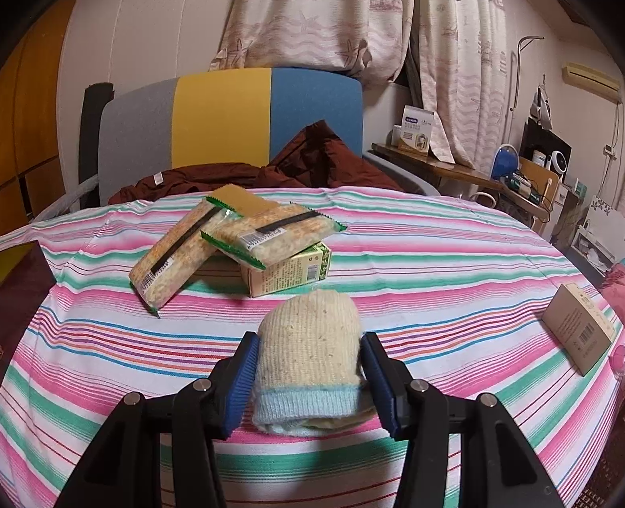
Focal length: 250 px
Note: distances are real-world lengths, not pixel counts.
d(pixel column 210, row 105, pixel column 113, row 276) ... 818 millimetres
d(pixel column 294, row 269, pixel column 247, row 143) ... 780 millimetres
d(pixel column 510, row 248, pixel column 315, row 453) ... 432 millimetres
pixel column 113, row 276 rearward offset from pixel column 315, row 453 ... 92 millimetres
range to pixel column 495, row 297 ... 208 millimetres
pixel column 294, row 269 observed depth ... 197 millimetres
depth to pixel column 247, row 143 ... 815 millimetres
pixel column 510, row 248 observed depth ... 326 millimetres
